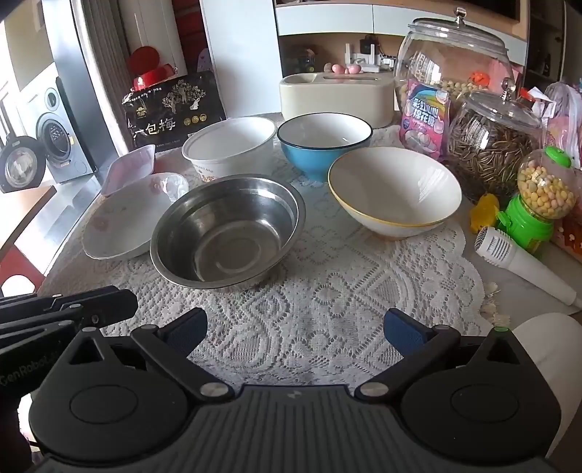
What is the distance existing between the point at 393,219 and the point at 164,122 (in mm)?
514

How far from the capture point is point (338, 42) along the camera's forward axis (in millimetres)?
1475

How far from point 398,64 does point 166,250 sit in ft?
1.812

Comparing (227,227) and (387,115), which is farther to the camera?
(387,115)

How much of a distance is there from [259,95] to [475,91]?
155.1 cm

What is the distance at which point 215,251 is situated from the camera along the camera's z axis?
0.317m

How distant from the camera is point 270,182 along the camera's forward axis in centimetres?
31.1

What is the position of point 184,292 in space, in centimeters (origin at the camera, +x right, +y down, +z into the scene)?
(-12.2, 5.3, 28.3)

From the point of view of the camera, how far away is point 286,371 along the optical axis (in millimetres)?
215

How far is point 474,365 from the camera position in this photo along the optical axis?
0.058 m

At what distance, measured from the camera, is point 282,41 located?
4.605 ft

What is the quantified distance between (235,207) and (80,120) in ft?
5.955

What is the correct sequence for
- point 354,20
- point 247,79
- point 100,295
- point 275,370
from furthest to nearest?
point 247,79 → point 354,20 → point 275,370 → point 100,295

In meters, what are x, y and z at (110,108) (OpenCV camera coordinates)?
(-1.061, -0.782, 1.150)

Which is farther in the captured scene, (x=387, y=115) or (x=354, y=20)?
(x=354, y=20)

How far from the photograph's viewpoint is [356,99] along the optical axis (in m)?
0.466

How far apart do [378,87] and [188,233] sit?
1.392 ft

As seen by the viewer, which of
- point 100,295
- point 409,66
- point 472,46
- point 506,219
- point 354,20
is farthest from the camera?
point 354,20

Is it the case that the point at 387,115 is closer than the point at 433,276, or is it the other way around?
the point at 433,276

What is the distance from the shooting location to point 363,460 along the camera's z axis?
0.035 m

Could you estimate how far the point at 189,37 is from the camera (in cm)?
132.8

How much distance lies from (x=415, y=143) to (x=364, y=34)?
1628 mm

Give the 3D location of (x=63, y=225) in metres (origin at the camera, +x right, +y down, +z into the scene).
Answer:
(-1.389, -0.117, 1.188)
